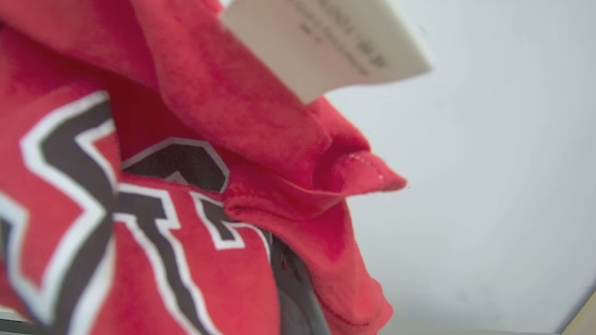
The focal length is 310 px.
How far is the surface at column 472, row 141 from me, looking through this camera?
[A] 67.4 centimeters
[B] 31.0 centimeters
A
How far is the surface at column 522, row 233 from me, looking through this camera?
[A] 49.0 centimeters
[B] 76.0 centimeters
B
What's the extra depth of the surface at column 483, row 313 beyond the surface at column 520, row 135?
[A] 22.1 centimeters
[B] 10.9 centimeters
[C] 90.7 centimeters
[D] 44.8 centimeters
B
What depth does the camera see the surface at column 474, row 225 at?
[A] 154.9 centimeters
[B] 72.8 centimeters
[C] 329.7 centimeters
B
